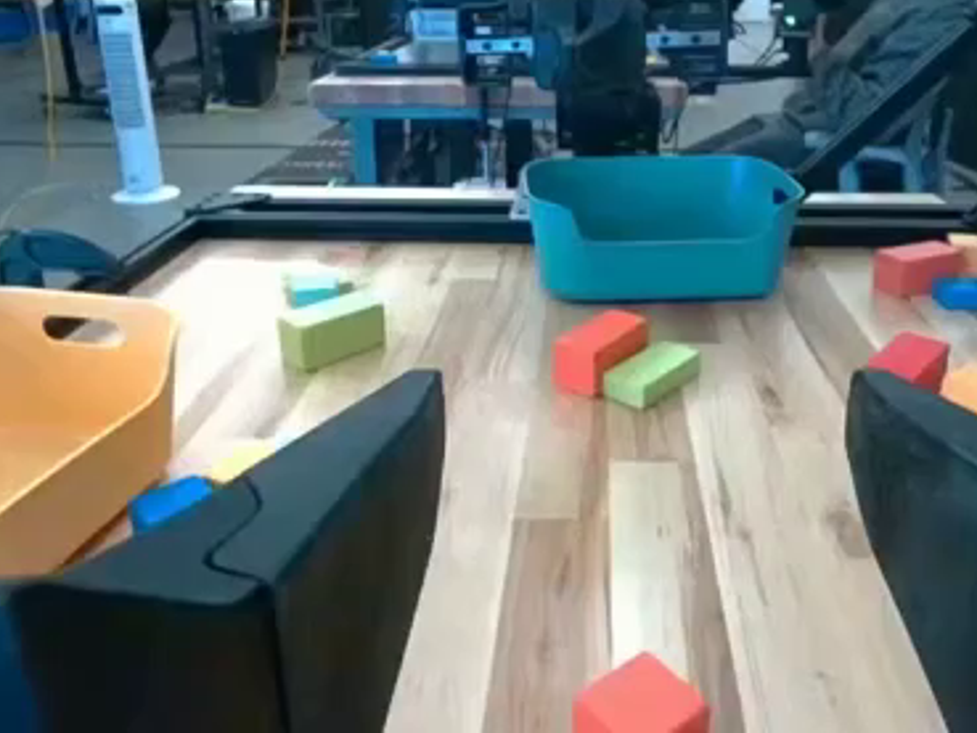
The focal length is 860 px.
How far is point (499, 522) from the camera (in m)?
0.39
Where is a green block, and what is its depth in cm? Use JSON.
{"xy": [663, 366], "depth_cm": 50.5}
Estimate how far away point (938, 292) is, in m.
0.64
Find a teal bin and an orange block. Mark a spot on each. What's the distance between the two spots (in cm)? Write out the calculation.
Teal bin: pixel (634, 247), depth: about 60.1 cm
Orange block: pixel (639, 684), depth: about 26.8 cm
Gap across the image: about 14.5 cm
Depth gap = 60.1 - 26.8 = 33.3 cm
Distance = sqrt(gap across the image^2 + depth gap^2) = sqrt(14.5^2 + 33.3^2) = 36.3 cm
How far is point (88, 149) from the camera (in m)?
4.31
